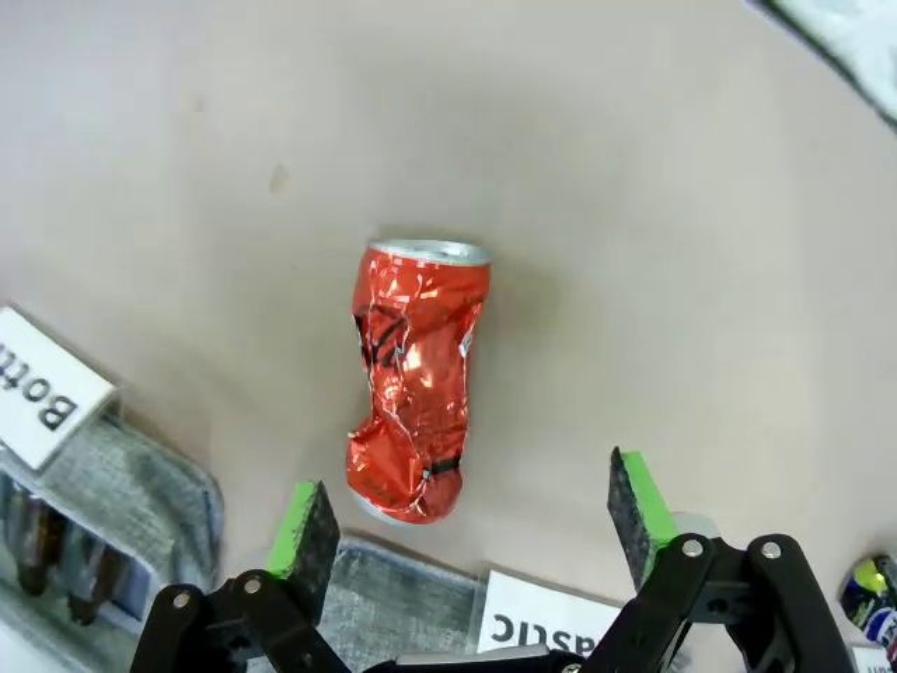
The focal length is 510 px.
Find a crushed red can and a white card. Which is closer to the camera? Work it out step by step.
Crushed red can: pixel (418, 297), depth ≈ 18.4 cm
White card: pixel (51, 391), depth ≈ 22.2 cm
Comparison: 18.4 < 22.2
Closer to the camera: crushed red can
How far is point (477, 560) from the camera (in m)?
0.277
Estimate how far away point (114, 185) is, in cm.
22.0
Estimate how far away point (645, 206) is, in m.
0.214
